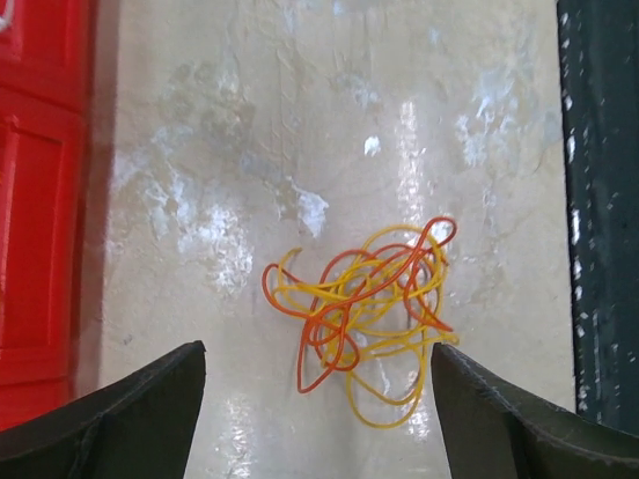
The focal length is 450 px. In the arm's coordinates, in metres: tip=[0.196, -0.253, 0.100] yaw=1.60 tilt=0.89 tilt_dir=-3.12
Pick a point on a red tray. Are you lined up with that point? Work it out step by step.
Red tray: at (39, 58)
Going straight down, the gripper lands at: (320, 336)
Error right in the picture ~ -0.120 m
Error up in the picture ~ 0.120 m
Picture right, in the arm's axes = (cos(yaw), sin(yaw)) = (cos(1.60), sin(1.60)) = (-0.029, 1.000)
Picture up, in the arm's axes = (-sin(yaw), cos(yaw)) = (-1.000, -0.029)
Move = error right * picture right + error up * picture up = -0.120 * (-0.029, 1.000) + 0.120 * (-1.000, -0.029) = (-0.117, -0.123) m
Target = tip + move = (0.196, -0.253) + (-0.117, -0.123) = (0.079, -0.376) m
Length of the move = sqrt((-0.117)**2 + (-0.123)**2) = 0.170 m
Lined up (within 0.02 m)? 0.170 >= 0.02, so no
